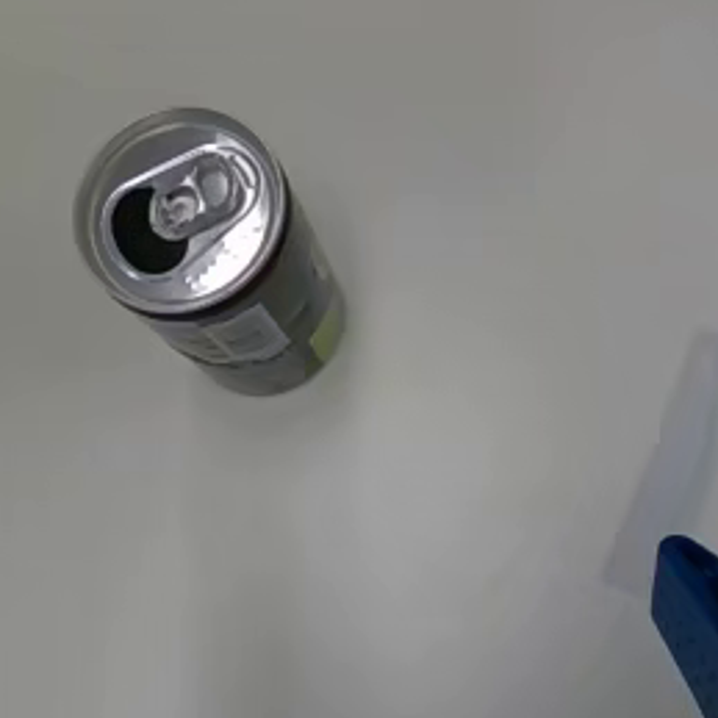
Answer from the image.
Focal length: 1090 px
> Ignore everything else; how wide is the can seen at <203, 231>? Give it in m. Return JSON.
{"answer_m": 0.047}
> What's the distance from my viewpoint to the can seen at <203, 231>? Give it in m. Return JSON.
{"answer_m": 0.259}
